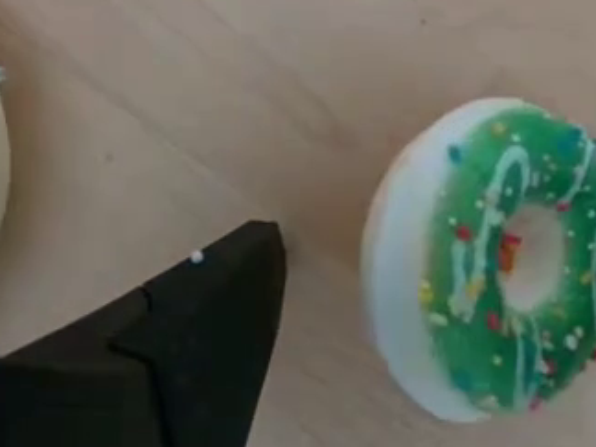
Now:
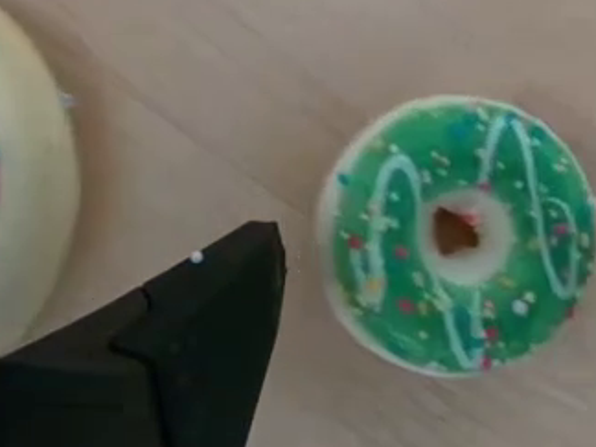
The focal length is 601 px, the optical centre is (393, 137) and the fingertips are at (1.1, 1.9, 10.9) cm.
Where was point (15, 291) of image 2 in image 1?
out of view
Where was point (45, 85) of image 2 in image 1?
out of view
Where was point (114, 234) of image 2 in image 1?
[49, 224]
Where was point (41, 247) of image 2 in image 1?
out of view
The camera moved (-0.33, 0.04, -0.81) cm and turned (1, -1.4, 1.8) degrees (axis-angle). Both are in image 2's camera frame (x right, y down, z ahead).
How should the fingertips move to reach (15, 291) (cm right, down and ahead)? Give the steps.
Same point in image 1: out of view, so can't triangulate
Estimated depth ≈ 9.0 cm
Right of the camera = (x - centre x) * depth / focal length = (15 - 393) * 9.0 / 601 = -5.7 cm
Down from the camera = (y - centre y) * depth / focal length = (291 - 137) * 9.0 / 601 = 2.3 cm
Offset = (right, down, depth) - fingertips = (-5.7, 2.3, 9.0) - (1.1, 1.9, 10.9) = (-6.8, 0.4, -1.9) cm
Is that point where the fingertips would close? no
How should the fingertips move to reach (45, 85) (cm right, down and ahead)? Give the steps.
Same point in image 1: out of view, so can't triangulate
Estimated depth ≈ 9.7 cm
Right of the camera = (x - centre x) * depth / focal length = (45 - 393) * 9.7 / 601 = -5.6 cm
Down from the camera = (y - centre y) * depth / focal length = (85 - 137) * 9.7 / 601 = -0.8 cm
Offset = (right, down, depth) - fingertips = (-5.6, -0.8, 9.7) - (1.1, 1.9, 10.9) = (-6.7, -2.7, -1.2) cm
Is that point where the fingertips would close? no
